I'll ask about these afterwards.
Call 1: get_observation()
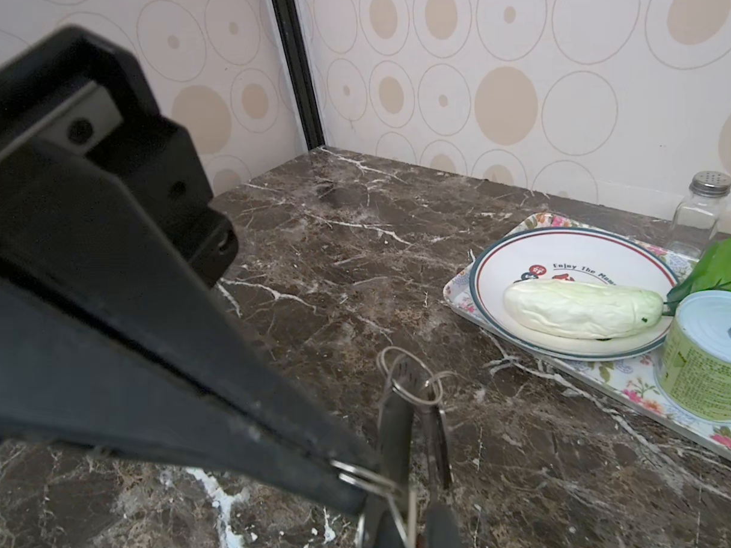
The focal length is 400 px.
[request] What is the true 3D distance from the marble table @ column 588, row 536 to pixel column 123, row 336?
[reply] Straight line: 28.0 centimeters.
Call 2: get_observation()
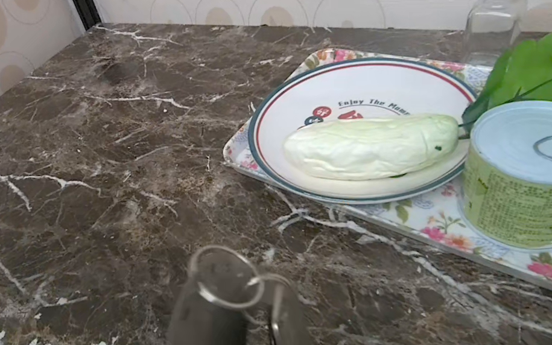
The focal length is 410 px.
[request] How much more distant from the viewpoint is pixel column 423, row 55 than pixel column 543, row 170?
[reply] Roughly 22.8 centimeters farther from the camera.
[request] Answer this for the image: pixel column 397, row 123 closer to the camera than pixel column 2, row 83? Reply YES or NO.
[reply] YES
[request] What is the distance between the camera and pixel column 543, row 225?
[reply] About 29.4 centimeters from the camera.
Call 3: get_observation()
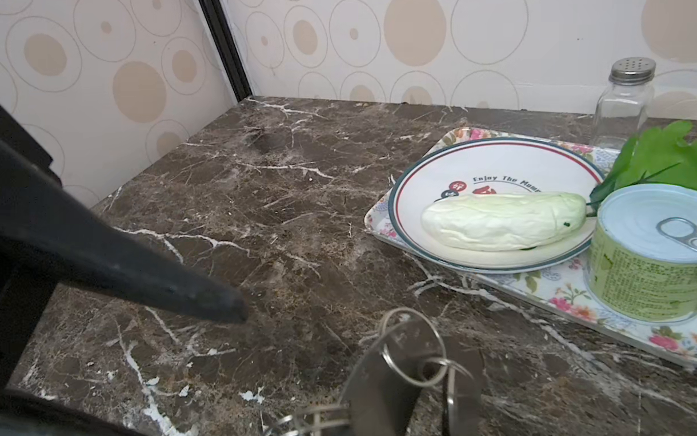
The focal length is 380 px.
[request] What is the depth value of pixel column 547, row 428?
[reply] I'd say 25.3 centimeters.
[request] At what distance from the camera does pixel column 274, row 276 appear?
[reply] 40.9 centimeters from the camera.
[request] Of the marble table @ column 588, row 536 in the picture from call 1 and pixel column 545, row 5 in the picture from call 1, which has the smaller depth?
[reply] The marble table @ column 588, row 536 in the picture from call 1 is closest.
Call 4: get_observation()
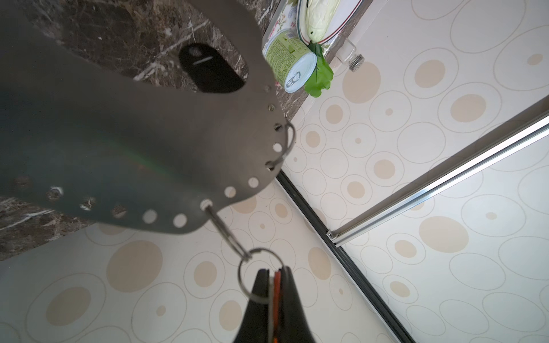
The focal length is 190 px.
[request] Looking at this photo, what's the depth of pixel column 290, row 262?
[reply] The camera is 63.9 centimeters from pixel column 290, row 262.
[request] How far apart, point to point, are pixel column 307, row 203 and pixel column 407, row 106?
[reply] I get 45.9 centimeters.
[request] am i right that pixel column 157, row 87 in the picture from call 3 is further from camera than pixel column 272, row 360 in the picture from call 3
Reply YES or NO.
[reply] YES
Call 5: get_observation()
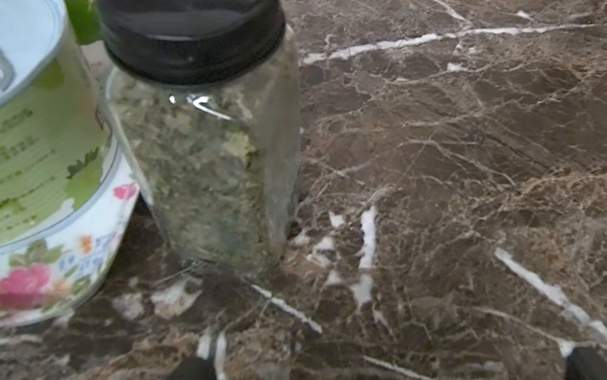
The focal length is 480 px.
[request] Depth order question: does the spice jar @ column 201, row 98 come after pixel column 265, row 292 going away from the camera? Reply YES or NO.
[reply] NO
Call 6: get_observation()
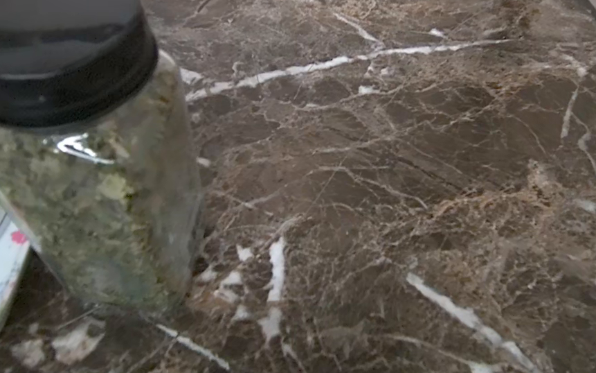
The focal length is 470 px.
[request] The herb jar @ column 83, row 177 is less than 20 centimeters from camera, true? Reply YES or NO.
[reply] YES
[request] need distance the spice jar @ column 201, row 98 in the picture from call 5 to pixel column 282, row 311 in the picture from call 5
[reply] ~9.1 centimeters
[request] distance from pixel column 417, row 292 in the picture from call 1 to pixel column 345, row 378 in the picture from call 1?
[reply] Just about 13.0 centimeters.
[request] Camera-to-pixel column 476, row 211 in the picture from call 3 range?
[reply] 34.0 centimeters or so.
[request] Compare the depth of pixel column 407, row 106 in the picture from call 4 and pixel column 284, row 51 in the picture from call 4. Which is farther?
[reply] It would be pixel column 407, row 106 in the picture from call 4.
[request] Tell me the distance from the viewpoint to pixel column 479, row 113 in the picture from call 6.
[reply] It's 24.3 centimeters away.
